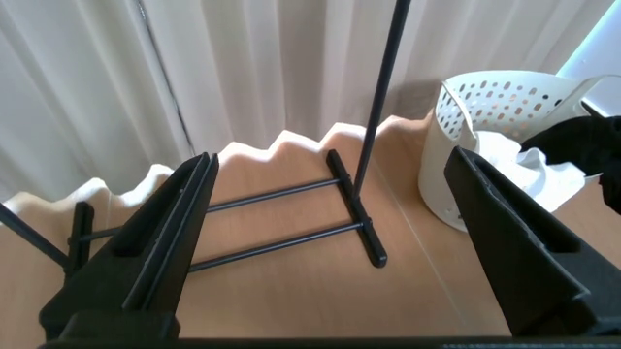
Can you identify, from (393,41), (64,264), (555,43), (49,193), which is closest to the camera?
(393,41)

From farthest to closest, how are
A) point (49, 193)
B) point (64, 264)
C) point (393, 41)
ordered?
point (49, 193)
point (64, 264)
point (393, 41)

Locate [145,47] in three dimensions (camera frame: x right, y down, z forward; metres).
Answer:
(-0.343, -0.268, 0.661)

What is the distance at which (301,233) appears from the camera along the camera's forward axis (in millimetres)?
908

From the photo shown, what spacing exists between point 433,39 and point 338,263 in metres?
0.71

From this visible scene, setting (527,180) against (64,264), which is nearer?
(527,180)

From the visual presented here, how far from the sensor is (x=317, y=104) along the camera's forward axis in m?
0.99

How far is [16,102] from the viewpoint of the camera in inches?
27.60

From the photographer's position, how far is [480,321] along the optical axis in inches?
30.22

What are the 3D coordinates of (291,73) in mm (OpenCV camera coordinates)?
(-49, -292, 912)

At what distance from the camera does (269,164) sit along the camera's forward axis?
1071 mm

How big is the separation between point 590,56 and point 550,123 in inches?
19.95

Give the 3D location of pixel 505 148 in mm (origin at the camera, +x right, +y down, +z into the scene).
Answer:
(402, -53, 647)

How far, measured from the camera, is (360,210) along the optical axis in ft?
3.03

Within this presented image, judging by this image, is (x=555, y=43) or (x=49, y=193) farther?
(x=555, y=43)

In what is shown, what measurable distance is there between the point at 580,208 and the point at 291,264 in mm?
926

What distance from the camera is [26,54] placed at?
615 mm

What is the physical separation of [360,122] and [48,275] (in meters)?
1.02

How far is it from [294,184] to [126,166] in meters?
0.49

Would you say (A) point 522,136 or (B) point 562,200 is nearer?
(B) point 562,200

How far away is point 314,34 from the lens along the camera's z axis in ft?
2.69

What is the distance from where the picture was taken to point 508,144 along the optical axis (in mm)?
657

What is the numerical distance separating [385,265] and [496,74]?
0.62 meters
